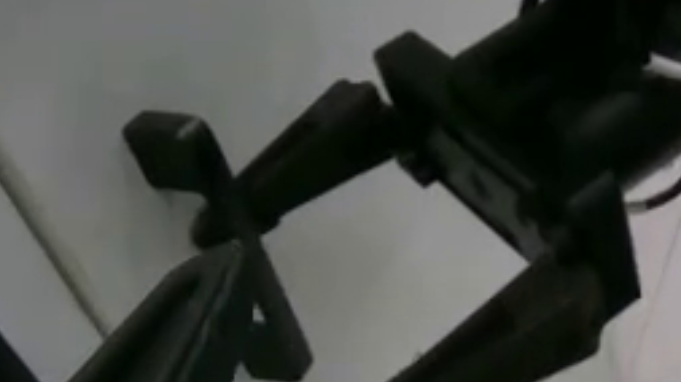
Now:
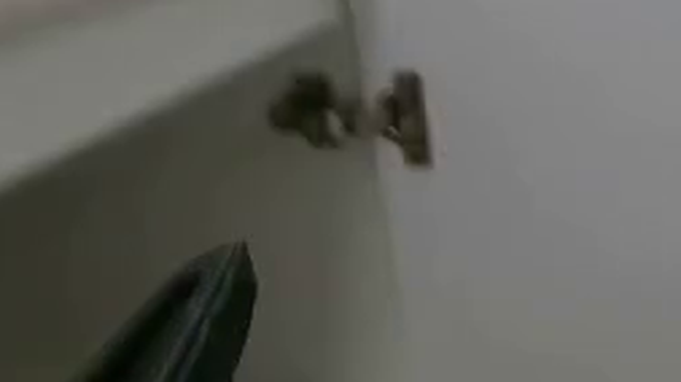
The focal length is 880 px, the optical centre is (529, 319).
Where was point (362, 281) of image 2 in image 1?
hidden
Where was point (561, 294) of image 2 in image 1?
out of view
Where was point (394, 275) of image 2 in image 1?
hidden
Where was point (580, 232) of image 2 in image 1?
out of view
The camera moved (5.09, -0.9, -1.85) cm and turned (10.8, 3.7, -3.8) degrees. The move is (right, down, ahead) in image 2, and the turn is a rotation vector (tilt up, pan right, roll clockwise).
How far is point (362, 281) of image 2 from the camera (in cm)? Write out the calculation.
Same point in image 1: hidden, so can't triangulate
Estimated depth ~ 64.5 cm
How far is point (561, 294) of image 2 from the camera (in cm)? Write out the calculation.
Same point in image 1: out of view, so can't triangulate
Estimated depth ~ 62.2 cm
